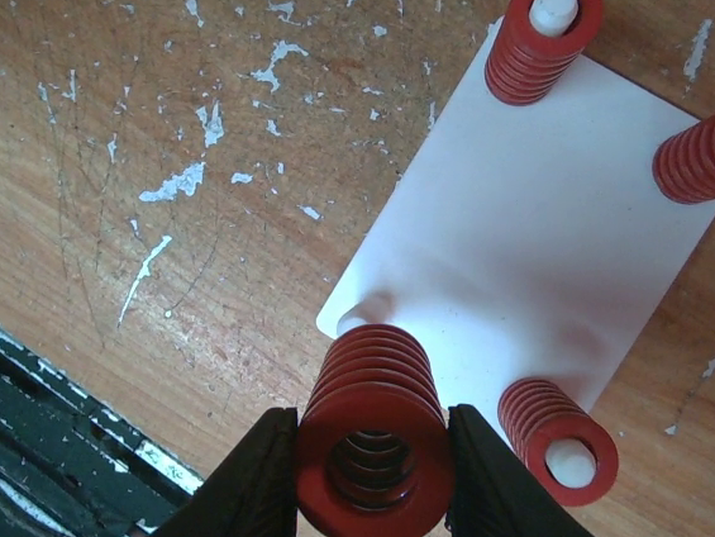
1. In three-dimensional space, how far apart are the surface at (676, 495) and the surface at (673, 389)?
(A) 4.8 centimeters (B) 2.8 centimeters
(A) 4.8 centimeters
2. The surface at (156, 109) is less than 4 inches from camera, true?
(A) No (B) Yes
(A) No
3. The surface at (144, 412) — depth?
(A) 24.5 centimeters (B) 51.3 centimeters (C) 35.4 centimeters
(A) 24.5 centimeters
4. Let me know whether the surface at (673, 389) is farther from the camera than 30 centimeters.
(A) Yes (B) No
(B) No
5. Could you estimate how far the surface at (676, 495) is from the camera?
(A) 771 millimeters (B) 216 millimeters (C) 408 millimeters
(B) 216 millimeters
